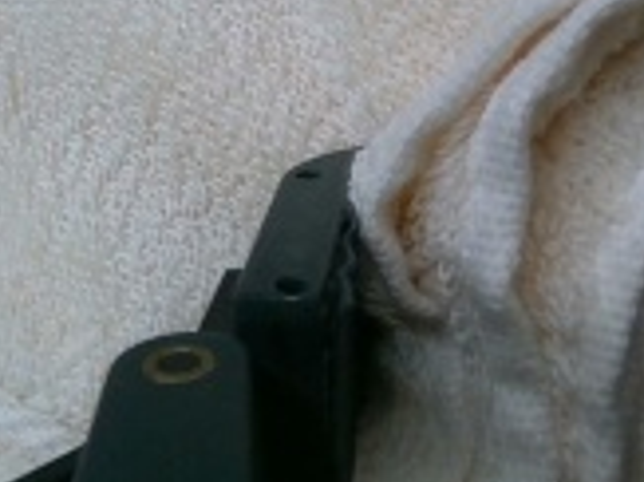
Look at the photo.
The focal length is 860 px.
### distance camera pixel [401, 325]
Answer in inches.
~3.3in

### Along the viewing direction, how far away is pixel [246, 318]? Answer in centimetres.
~7.2cm

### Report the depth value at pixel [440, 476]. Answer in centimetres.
~8.2cm

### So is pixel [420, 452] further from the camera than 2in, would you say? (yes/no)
yes

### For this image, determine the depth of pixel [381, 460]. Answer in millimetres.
~86mm

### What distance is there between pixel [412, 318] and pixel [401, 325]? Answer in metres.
~0.002m

